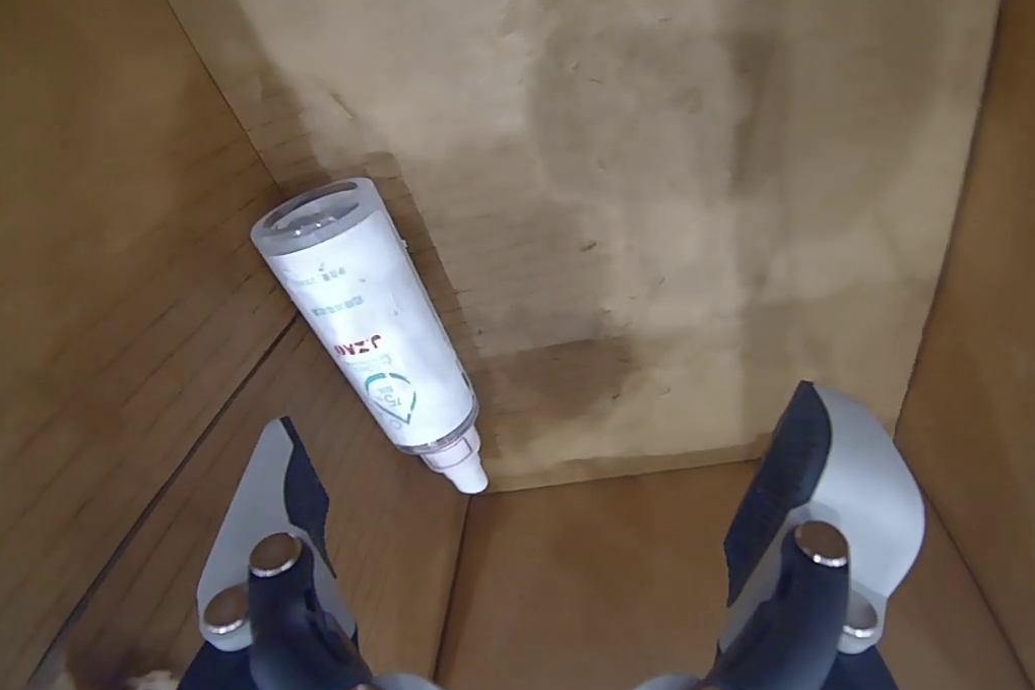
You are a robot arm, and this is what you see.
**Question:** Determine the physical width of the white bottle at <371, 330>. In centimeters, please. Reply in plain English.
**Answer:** roughly 3.8 centimetres

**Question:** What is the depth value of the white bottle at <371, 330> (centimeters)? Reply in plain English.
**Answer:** The camera is 16.4 centimetres from the white bottle at <371, 330>.

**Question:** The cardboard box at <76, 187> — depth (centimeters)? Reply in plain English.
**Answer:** Around 10.4 centimetres.

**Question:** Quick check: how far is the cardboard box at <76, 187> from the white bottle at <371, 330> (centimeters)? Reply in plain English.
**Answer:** 8.0 centimetres

